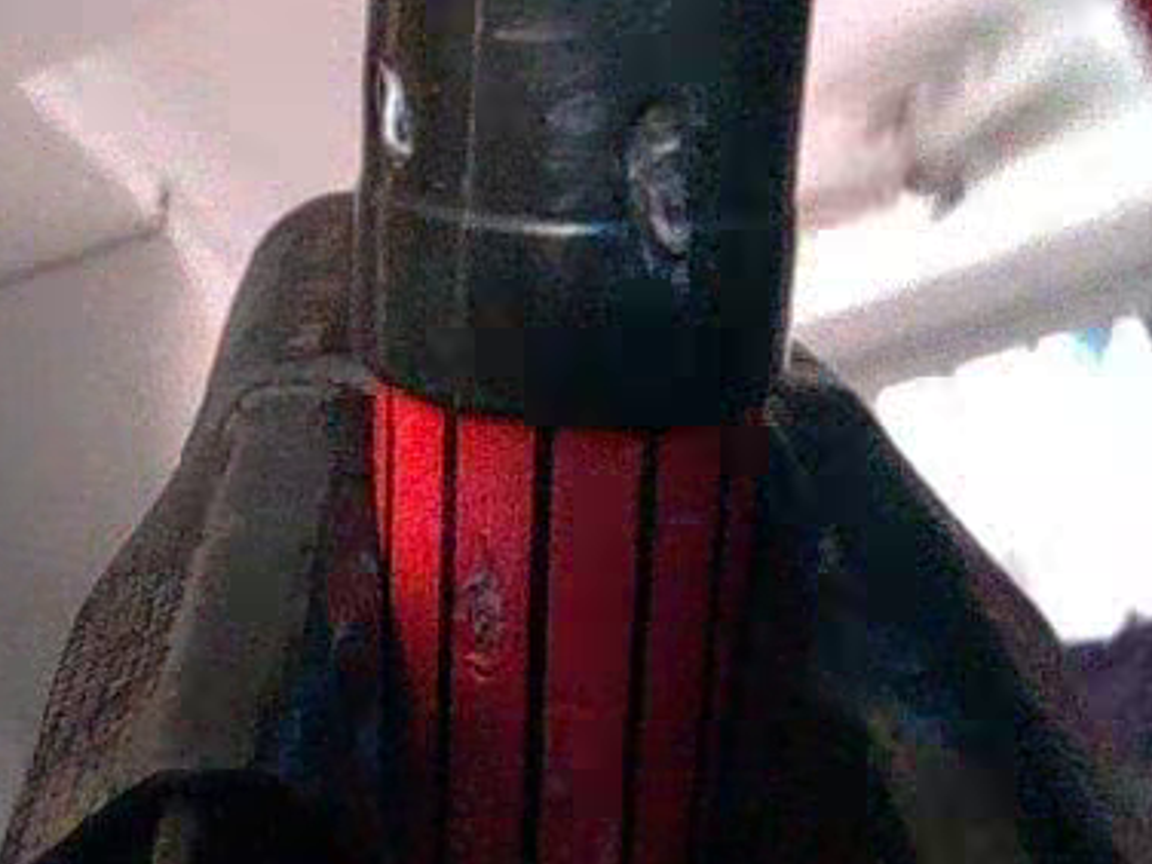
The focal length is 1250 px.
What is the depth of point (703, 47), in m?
0.058
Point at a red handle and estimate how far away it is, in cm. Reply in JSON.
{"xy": [565, 568], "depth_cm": 6.1}
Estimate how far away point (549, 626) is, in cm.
6.2
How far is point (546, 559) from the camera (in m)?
0.061
